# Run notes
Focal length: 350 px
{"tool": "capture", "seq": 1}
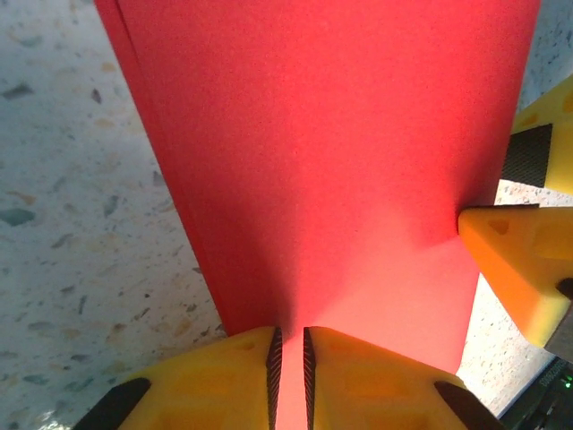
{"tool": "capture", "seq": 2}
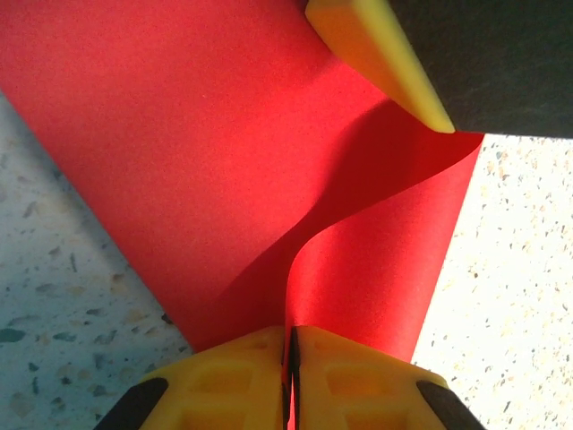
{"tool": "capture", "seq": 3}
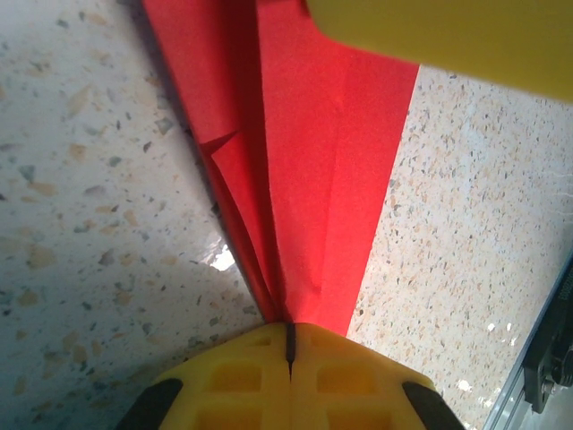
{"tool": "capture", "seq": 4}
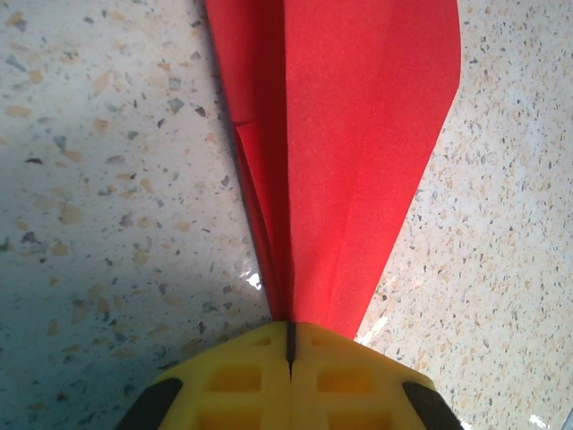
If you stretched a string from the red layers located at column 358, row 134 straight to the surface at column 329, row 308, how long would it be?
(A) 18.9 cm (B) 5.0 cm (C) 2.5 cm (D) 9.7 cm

B

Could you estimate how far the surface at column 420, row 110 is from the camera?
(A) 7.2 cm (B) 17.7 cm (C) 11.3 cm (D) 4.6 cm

C

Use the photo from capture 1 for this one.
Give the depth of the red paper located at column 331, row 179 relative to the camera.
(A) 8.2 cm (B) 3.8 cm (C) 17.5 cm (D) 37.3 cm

A

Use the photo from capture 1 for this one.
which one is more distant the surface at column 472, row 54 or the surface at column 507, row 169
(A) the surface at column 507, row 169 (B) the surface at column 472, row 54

A

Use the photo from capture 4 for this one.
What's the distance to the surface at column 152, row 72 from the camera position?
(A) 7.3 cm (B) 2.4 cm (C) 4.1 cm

A

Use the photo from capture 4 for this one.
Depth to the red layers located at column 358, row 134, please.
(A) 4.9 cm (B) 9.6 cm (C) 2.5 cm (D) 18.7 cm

B

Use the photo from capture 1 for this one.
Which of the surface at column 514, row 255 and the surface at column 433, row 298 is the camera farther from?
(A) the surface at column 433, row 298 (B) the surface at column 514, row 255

A

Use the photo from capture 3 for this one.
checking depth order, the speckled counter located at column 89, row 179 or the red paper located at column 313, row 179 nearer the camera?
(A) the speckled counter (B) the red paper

A

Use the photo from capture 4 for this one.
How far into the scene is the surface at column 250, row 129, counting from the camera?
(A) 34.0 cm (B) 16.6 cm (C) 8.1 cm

C

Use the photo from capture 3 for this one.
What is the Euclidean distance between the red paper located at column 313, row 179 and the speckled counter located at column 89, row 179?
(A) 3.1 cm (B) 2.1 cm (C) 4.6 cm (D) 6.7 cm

C

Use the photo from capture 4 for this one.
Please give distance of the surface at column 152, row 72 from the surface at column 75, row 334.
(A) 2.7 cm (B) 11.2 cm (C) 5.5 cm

C

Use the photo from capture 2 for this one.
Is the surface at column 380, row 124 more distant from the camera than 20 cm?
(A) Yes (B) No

B

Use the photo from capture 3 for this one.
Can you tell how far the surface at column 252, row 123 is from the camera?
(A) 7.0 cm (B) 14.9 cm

A

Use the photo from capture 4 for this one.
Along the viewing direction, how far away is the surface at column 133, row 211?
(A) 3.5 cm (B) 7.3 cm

B

